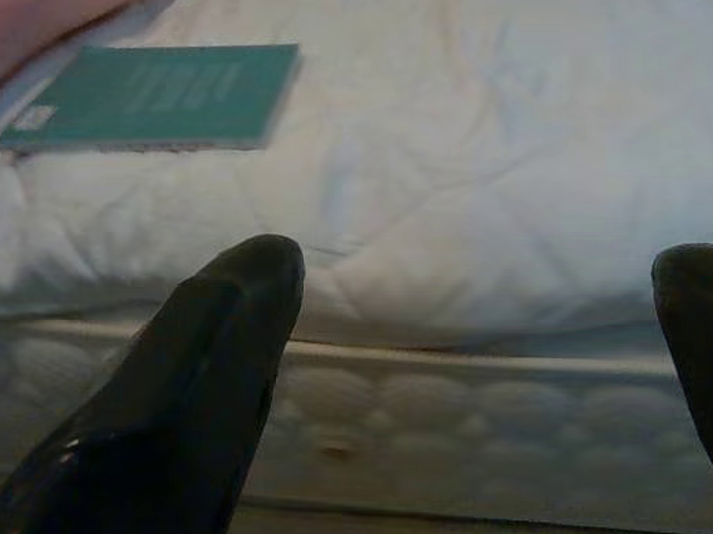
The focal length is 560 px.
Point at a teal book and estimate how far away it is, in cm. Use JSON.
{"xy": [154, 98], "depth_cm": 46.8}
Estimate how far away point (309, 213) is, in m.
0.386
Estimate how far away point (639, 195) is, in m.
0.378
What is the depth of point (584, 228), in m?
0.368
